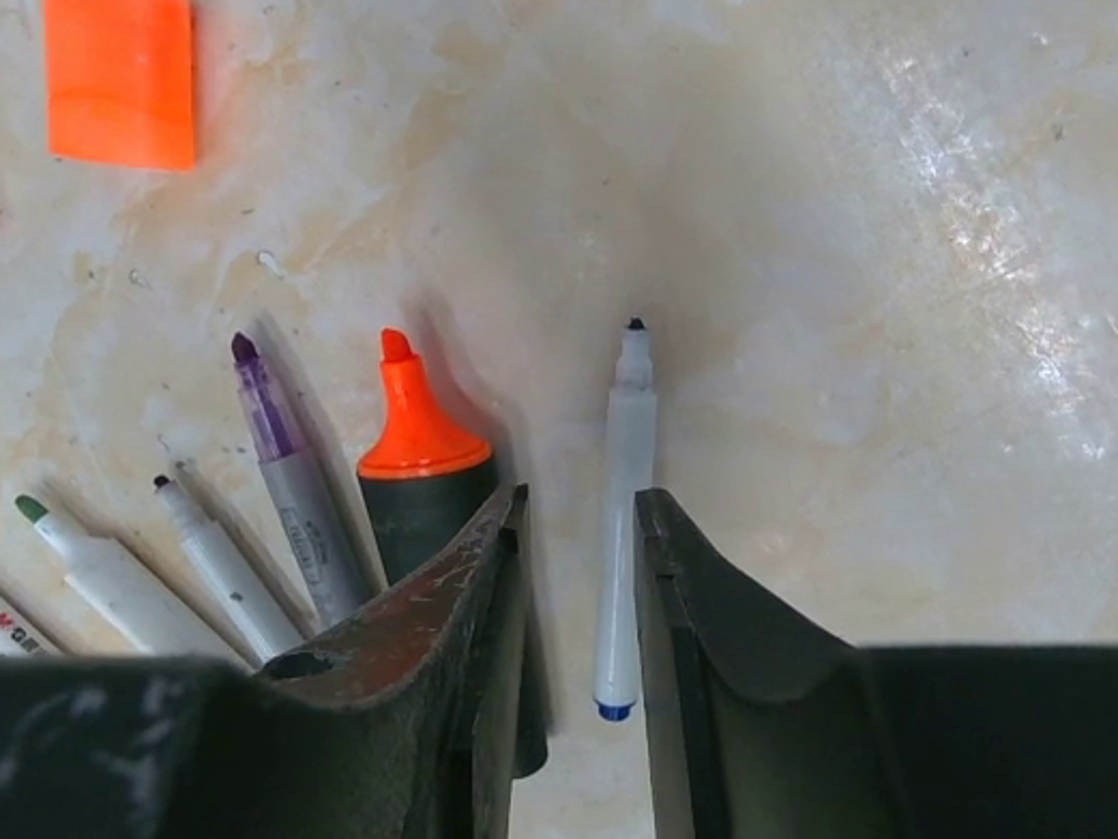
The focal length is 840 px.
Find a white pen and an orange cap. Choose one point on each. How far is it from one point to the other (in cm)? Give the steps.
White pen: pixel (634, 406), depth ≈ 16.2 cm
Orange cap: pixel (119, 41), depth ≈ 14.7 cm
Offset in the image plane ≈ 11.2 cm
Depth offset = 16.2 − 14.7 = 1.5 cm
Total distance = √(offset in the image plane² + depth offset²) = √(11.2² + 1.5²) = 11.3 cm
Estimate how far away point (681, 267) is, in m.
0.155
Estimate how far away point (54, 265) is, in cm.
17.5
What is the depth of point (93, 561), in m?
0.186
